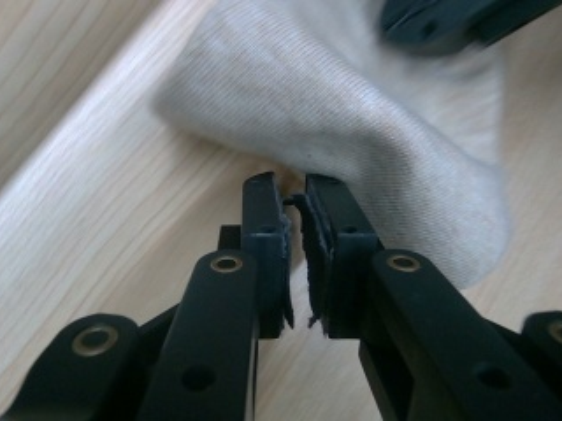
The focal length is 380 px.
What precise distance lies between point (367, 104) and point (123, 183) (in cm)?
6.8

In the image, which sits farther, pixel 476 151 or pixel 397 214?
pixel 476 151

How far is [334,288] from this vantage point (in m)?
0.078

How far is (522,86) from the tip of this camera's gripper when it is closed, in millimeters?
98

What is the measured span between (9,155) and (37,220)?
0.063 feet

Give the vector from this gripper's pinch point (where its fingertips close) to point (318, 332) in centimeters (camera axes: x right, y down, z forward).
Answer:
(0.6, 3.4, 0.1)

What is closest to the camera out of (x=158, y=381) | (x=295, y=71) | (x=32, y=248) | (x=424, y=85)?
(x=158, y=381)

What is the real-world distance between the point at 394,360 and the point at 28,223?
0.095 metres

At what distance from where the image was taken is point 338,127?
8.2 centimetres

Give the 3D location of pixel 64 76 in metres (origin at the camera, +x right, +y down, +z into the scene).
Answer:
(-0.061, -0.038, 0.104)

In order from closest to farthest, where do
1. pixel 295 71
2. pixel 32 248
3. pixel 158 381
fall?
pixel 158 381
pixel 295 71
pixel 32 248

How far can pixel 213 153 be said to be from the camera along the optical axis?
0.367 ft

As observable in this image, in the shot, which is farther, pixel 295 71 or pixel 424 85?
pixel 424 85

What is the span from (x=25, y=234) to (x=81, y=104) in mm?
39

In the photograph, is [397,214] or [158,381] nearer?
[158,381]

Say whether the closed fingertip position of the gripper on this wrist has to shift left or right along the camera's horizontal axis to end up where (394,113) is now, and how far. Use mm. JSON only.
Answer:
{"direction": "right", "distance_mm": 20}

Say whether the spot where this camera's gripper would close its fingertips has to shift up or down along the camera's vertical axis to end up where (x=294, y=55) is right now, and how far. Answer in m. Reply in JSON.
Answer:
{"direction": "up", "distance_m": 0.034}

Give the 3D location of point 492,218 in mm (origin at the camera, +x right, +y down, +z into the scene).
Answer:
(47, 2, 87)

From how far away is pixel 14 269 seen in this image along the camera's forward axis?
3.80 inches

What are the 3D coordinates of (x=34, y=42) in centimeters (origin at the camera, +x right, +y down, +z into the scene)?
(-6.9, -4.7, 10.3)

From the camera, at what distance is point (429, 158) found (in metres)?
0.086

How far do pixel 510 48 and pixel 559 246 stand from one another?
7.2 centimetres

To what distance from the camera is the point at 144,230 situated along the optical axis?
0.345 ft

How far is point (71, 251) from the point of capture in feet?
0.329

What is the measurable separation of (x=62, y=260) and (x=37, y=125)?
1.49 inches

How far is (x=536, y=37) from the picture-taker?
0.143m

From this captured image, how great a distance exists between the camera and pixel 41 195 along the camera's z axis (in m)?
0.100
